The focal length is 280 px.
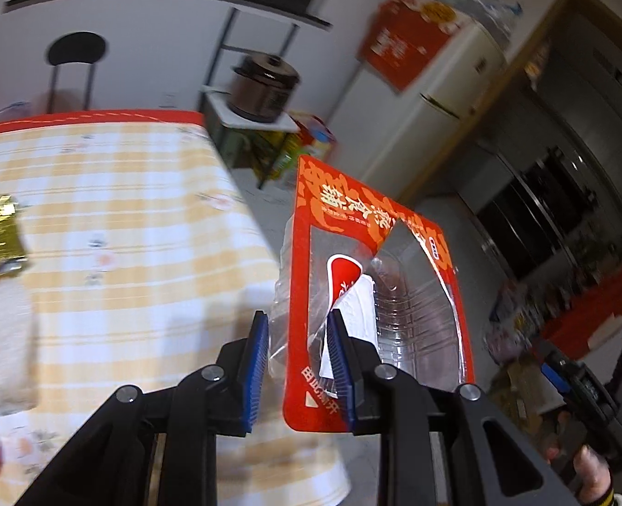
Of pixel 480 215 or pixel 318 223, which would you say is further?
pixel 480 215

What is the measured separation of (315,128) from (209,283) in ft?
5.108

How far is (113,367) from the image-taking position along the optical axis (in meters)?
0.205

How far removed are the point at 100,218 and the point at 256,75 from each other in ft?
3.071

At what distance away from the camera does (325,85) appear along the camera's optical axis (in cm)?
154.5

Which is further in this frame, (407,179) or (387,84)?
(407,179)

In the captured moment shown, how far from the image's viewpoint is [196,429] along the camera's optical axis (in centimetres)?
5.2

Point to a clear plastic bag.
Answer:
[5,346]

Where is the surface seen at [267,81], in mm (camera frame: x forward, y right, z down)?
(960, -164, -674)

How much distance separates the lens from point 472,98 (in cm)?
123.8

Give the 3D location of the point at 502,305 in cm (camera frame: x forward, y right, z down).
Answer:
(190.7, 157.1, 42.8)

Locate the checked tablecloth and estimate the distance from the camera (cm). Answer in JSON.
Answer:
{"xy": [122, 231], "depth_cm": 28.5}

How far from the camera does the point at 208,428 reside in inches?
2.13

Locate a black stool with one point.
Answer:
[76,54]

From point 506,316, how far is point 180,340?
2229mm

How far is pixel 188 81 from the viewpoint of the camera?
1114 mm

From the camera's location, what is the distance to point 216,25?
91.7cm

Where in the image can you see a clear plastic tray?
(371, 287)

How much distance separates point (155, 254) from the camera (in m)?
0.291

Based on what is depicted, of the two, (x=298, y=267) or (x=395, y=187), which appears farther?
(x=395, y=187)

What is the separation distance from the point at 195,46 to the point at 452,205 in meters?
2.764
